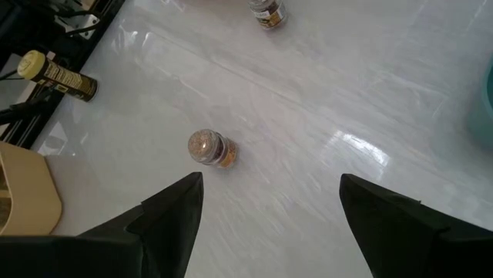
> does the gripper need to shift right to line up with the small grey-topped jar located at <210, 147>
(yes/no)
No.
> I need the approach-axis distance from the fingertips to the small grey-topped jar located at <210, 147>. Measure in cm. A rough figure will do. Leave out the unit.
15
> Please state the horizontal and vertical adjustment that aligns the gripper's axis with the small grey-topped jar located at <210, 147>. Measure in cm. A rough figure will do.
left by 5; down by 5
